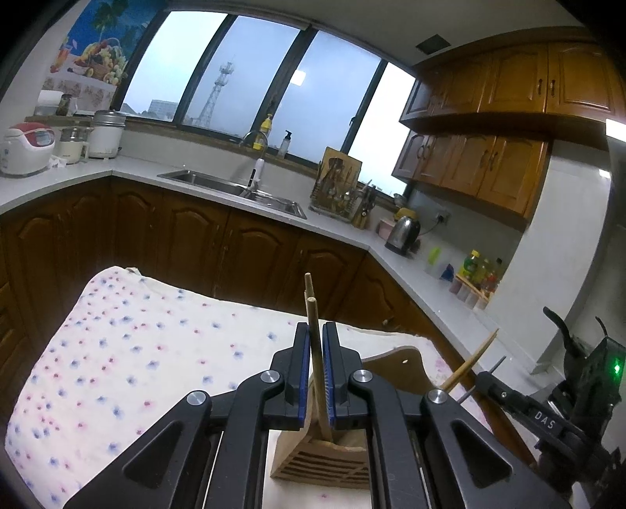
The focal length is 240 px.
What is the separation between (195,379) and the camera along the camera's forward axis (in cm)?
24.3

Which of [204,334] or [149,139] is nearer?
[204,334]

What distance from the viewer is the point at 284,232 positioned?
3.599ft

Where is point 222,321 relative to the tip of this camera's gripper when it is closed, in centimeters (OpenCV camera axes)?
(-14.8, 5.0, 22.4)

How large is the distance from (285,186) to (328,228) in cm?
55.0

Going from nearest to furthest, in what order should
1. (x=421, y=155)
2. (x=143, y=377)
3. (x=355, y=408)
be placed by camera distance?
(x=355, y=408)
(x=143, y=377)
(x=421, y=155)

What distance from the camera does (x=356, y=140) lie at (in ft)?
5.453

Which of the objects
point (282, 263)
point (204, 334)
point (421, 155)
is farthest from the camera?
point (421, 155)

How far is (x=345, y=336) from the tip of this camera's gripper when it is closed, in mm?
334

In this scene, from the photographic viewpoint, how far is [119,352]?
212mm

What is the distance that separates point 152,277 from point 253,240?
577 millimetres

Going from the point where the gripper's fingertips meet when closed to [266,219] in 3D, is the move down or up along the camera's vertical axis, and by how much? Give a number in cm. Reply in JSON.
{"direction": "up", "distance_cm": 25.2}

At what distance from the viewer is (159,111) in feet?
4.047

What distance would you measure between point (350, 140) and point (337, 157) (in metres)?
0.418

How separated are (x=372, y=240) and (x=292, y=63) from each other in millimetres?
1455

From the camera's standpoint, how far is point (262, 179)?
1471 mm

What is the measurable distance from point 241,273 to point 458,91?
161.1 centimetres

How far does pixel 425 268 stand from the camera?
1212 millimetres

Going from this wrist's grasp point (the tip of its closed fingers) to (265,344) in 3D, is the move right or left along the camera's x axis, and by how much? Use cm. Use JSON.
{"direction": "left", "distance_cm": 7.7}

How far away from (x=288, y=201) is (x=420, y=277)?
93.5 centimetres

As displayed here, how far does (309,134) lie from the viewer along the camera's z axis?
5.182 feet

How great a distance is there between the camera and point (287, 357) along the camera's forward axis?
0.091 m

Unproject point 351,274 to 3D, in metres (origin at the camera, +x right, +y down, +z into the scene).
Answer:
(0.186, 0.036, 1.270)

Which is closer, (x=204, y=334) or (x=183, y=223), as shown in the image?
(x=204, y=334)

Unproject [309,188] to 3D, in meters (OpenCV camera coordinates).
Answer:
(-0.045, -0.533, 1.563)

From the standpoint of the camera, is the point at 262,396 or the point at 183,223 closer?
the point at 262,396

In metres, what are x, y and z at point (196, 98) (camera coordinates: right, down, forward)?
(-0.877, -1.239, 1.277)
